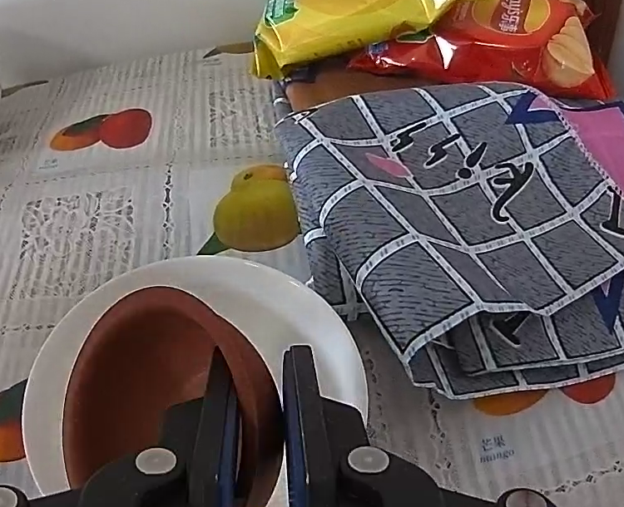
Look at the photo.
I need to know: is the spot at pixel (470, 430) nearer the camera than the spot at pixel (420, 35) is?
Yes.
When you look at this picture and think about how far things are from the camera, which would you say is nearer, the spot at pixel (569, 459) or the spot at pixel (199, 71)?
The spot at pixel (569, 459).
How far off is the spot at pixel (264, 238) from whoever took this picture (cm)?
29.1 centimeters.
